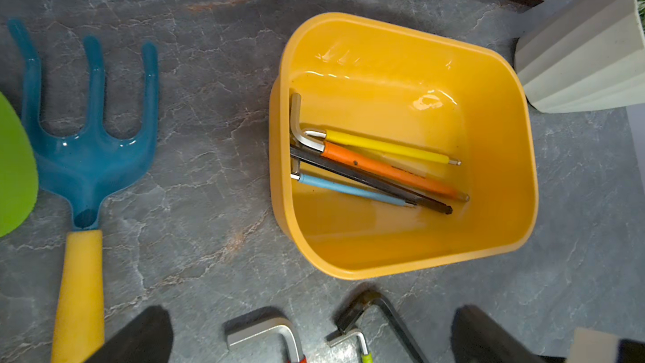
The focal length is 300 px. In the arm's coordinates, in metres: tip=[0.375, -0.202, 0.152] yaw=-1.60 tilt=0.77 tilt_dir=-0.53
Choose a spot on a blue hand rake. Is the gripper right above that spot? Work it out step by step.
Blue hand rake: at (87, 163)
Spot straight below the gripper: (226, 261)
Gap right in the image ≈ -0.088 m
Gap up in the image ≈ 0.059 m
Image right, in the arm's axes = (cos(yaw), sin(yaw)) = (cos(-1.60), sin(-1.60)) = (-0.029, -1.000)
Image up, in the arm's axes = (-sin(yaw), cos(yaw)) = (1.000, -0.029)
Move = gap right · image right + gap up · image up = -0.088 · (-0.029, -1.000) + 0.059 · (1.000, -0.029) = (0.062, 0.086) m
Target = tip + move = (0.375, -0.202) + (0.062, 0.086) = (0.437, -0.116) m
Length of the move = √(0.062² + 0.086²) = 0.106 m
Lined up (within 0.02 m)? 0.106 ≥ 0.02, so no
